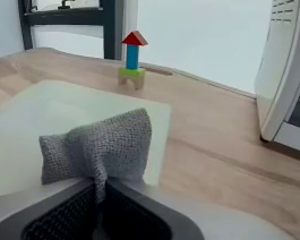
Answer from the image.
> how far away is the grey cloth @ (x=99, y=142) from the camera in this shot
No need to be exact.
10 cm.
> how far away is the surface at (x=124, y=36) from the camera in this shot
No need to be exact.
88 cm.
> how far away is the surface at (x=182, y=64) from the camera in this shot
No need to be exact.
85 cm.
